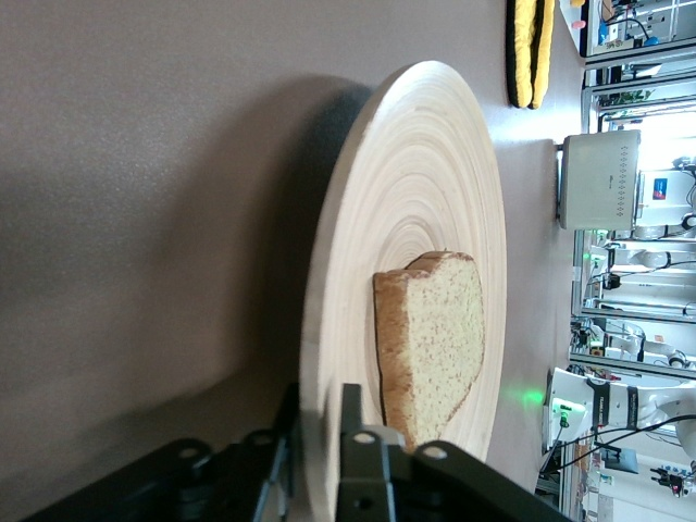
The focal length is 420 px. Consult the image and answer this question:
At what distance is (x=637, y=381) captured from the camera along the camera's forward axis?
1.138 m

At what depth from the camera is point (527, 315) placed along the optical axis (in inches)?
31.39

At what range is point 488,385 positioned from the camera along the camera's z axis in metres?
0.361

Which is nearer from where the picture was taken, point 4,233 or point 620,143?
point 4,233

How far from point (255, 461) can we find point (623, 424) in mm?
1269

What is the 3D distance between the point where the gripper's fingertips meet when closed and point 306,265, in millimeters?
77

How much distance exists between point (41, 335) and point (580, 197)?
46.58 inches

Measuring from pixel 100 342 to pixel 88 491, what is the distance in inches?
1.77

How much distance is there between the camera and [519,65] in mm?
543

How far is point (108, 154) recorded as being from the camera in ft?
0.412

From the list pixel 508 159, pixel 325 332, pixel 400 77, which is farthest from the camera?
pixel 508 159

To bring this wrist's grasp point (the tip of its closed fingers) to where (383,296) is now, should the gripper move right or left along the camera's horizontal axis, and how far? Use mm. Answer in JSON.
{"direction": "right", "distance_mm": 27}

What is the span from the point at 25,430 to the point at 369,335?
148mm

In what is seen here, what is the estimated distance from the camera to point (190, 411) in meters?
0.155

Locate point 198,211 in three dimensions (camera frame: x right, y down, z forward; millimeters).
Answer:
(-56, -20, 154)

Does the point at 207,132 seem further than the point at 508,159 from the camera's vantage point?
No

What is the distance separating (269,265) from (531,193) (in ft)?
2.258

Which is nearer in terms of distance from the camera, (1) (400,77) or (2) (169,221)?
(2) (169,221)

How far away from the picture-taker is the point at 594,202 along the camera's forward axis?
1.058 metres

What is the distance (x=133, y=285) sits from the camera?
134 millimetres

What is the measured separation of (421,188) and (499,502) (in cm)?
19.7

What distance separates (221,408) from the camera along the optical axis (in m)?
0.167

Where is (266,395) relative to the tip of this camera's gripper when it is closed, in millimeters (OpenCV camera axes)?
(-28, -4, 25)

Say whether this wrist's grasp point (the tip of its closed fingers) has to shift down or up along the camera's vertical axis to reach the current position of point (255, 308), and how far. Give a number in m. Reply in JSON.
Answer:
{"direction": "up", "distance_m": 0.044}

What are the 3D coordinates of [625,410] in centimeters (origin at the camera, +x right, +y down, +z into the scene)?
(71.0, 37.5, 108.0)

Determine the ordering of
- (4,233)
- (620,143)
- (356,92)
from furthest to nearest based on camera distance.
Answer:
(620,143) → (356,92) → (4,233)

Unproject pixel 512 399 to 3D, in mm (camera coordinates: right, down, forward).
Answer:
(272, 226, 707)
